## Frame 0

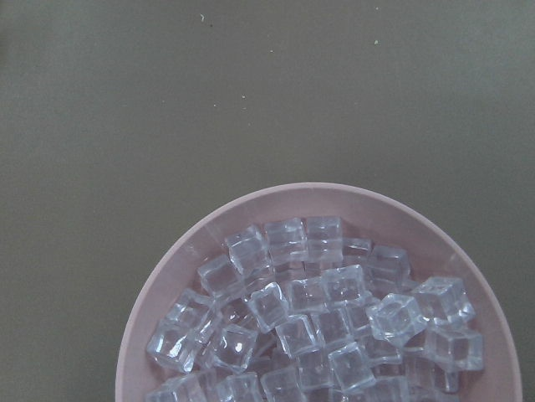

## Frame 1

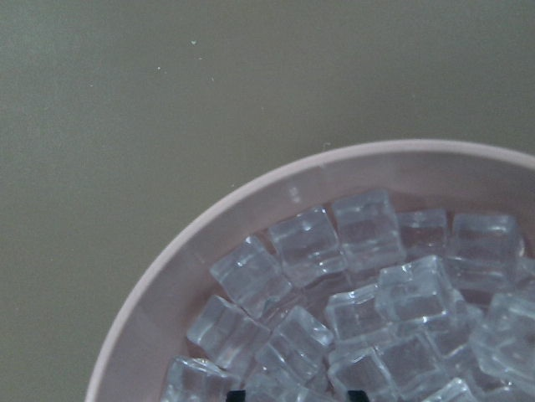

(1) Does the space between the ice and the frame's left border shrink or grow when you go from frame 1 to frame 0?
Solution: Grow
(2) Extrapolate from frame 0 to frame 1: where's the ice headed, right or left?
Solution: Left
